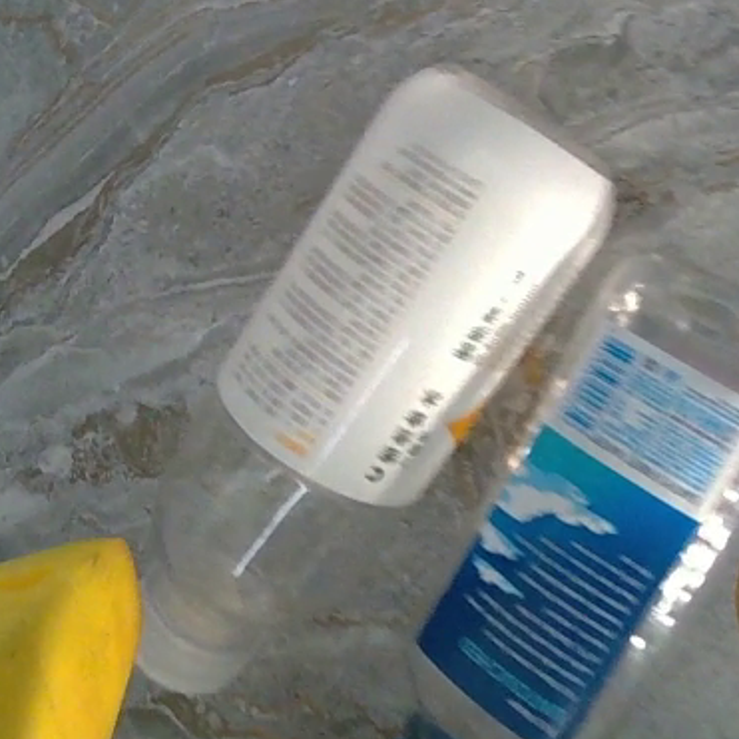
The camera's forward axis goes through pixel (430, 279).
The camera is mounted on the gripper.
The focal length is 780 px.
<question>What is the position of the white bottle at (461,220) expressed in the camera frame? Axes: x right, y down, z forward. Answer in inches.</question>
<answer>[0.3, -0.5, 7.0]</answer>
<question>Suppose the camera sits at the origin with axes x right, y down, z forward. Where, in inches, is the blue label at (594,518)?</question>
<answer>[1.4, 2.1, 6.7]</answer>
